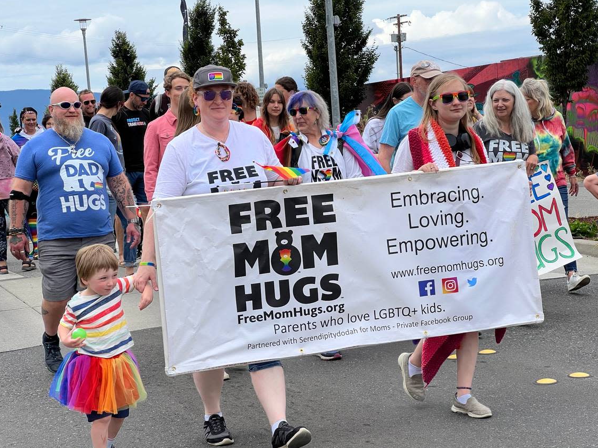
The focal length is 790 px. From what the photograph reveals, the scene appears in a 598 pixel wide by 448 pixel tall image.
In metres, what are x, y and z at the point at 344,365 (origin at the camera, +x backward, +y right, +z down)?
(-5.80, 0.33, 1.05)

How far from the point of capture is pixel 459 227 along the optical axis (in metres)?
4.44

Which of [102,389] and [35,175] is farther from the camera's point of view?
[35,175]

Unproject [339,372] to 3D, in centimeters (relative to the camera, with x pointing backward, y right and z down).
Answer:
(-563, 29, 107)

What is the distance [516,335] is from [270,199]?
3066 mm

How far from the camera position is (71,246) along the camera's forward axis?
5.66 meters

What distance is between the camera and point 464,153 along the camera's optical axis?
4.80m

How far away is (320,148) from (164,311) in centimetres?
218

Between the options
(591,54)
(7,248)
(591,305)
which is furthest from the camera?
(591,54)

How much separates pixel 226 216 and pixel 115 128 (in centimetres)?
571

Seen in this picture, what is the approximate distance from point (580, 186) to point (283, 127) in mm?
12038

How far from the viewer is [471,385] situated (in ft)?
15.4

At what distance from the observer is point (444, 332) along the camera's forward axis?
4398 mm

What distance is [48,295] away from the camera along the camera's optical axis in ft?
18.7

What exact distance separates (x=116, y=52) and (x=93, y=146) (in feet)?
104

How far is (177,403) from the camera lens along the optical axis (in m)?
5.13

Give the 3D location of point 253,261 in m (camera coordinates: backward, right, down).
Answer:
(-4.10, -0.24, 0.19)

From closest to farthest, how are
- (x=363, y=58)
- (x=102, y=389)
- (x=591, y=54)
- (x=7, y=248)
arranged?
1. (x=102, y=389)
2. (x=7, y=248)
3. (x=591, y=54)
4. (x=363, y=58)

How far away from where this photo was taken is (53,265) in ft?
18.5

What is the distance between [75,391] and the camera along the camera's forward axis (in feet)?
12.8

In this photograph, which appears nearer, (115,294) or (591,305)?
(115,294)

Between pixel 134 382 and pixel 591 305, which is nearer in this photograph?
pixel 134 382

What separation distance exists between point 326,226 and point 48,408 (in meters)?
2.39
